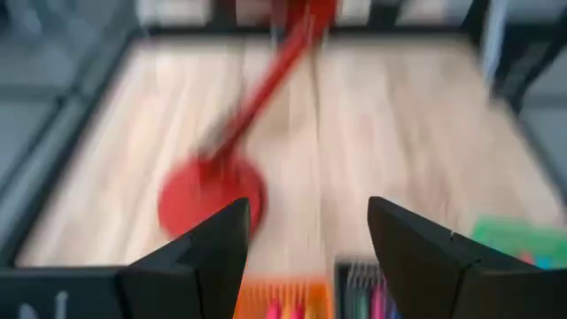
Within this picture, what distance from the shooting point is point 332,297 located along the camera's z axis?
1.065 feet

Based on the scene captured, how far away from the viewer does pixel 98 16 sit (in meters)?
2.243

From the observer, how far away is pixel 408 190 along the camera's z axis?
0.405 meters

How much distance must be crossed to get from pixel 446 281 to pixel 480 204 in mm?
404

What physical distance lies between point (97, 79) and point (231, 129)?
14.72 inches

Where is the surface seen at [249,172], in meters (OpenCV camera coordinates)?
(-0.050, 0.014, 0.395)

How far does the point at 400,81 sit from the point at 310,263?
1.244ft

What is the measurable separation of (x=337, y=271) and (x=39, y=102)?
2.115 meters

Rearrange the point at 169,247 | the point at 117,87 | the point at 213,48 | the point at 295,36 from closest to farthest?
the point at 169,247
the point at 295,36
the point at 117,87
the point at 213,48

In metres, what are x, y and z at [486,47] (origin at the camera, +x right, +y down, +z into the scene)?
(0.396, -0.226, 0.559)

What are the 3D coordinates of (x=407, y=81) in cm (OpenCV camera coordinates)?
(22.9, -15.2, 53.6)

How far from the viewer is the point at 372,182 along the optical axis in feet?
1.352

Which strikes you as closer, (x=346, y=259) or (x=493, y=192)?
(x=346, y=259)

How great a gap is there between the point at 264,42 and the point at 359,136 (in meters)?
0.305

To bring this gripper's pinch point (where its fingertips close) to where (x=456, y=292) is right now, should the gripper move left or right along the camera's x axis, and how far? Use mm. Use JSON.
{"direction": "right", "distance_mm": 26}

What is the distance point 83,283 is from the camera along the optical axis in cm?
3.5

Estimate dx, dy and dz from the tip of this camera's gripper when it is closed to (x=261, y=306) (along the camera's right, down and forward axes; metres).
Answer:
(-0.037, 0.141, 0.207)

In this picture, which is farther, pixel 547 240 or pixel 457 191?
pixel 457 191

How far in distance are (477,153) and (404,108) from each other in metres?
0.133

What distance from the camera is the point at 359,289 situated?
32.7 cm

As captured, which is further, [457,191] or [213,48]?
[213,48]

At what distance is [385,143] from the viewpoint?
1.482 ft

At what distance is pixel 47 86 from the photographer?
1.782 metres

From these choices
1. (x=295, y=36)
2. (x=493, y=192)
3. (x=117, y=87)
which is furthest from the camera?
(x=117, y=87)

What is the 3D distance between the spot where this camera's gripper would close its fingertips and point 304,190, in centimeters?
29.7

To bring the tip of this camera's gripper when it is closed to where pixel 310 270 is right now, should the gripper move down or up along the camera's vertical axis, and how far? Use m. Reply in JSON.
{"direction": "down", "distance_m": 0.112}

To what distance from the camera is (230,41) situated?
0.609 metres
